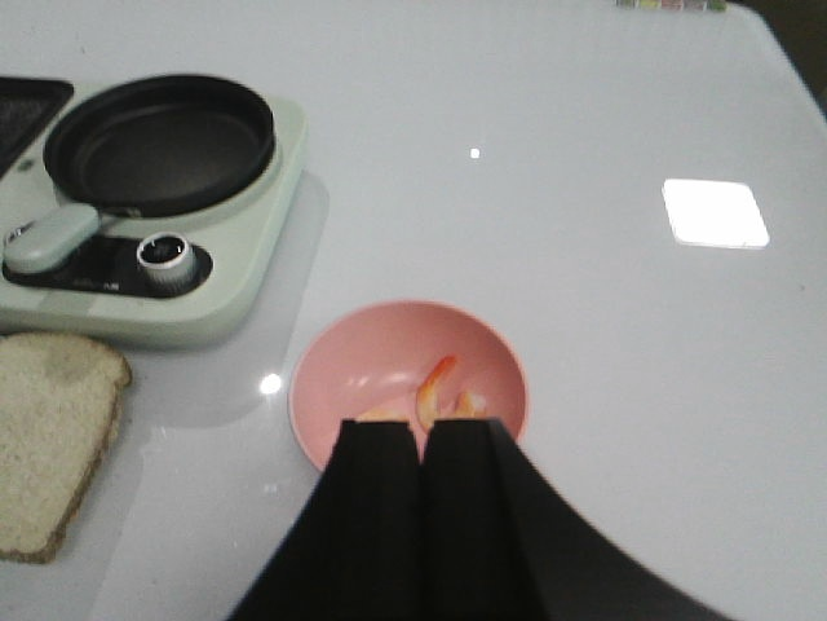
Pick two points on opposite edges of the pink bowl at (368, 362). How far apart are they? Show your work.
True span ≈ 12.8 cm
Edge pixels: (290, 395), (517, 360)
Span in pixels = √((517 - 290)² + (395 - 360)²) = 230 px
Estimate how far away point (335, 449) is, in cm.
10.2
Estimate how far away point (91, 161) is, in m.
0.47
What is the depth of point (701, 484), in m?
0.37
